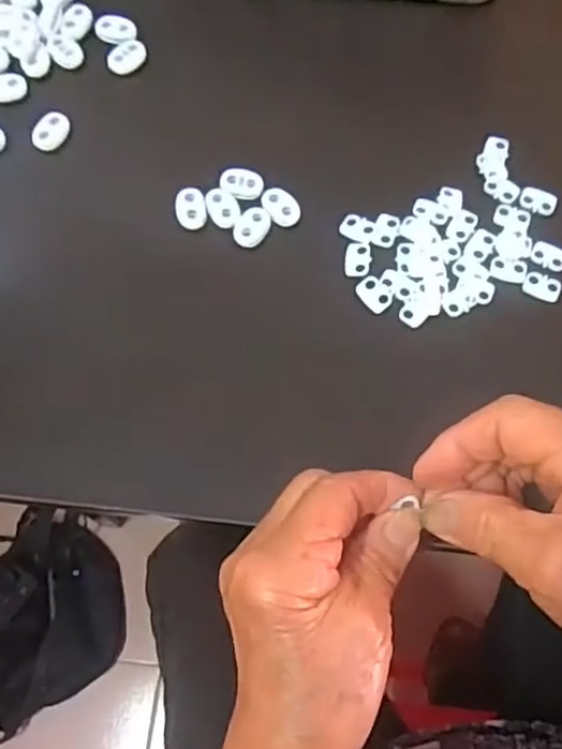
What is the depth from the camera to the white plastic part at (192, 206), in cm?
36.0
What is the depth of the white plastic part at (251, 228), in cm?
35.9
